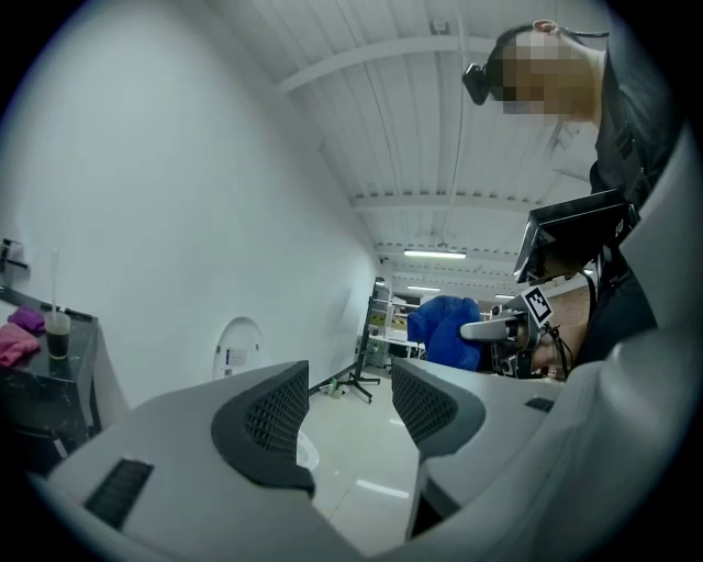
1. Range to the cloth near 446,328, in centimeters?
21.5 centimeters.
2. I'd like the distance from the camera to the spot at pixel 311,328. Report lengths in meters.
1.764 meters.
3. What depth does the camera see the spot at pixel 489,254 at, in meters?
3.406 meters.
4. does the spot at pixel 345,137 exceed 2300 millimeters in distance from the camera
No.
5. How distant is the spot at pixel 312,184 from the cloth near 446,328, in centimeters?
173.3 centimeters.
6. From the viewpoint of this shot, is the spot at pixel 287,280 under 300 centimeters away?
Yes.
